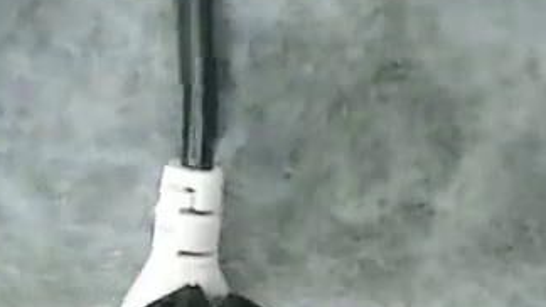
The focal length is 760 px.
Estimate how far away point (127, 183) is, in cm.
12.0
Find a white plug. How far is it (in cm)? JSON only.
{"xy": [184, 258], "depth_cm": 12.0}
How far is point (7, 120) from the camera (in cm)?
11.6
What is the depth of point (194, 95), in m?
0.11
